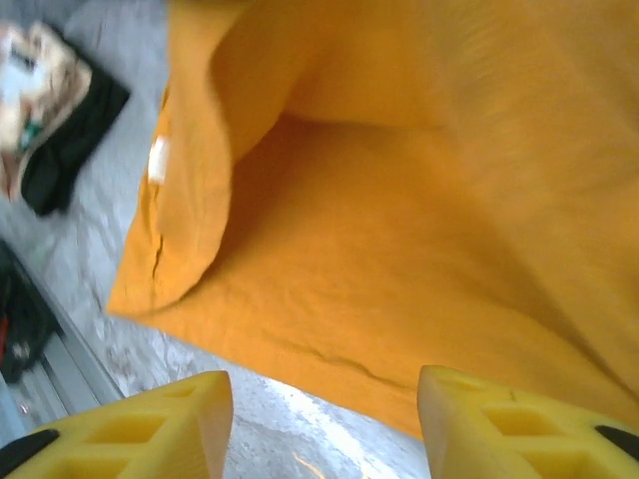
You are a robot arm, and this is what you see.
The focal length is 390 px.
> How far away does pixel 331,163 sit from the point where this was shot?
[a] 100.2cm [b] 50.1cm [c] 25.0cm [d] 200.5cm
c
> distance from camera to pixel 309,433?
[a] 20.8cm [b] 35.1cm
a
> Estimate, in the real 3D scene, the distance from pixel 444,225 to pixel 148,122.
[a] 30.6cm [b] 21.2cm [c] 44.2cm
a
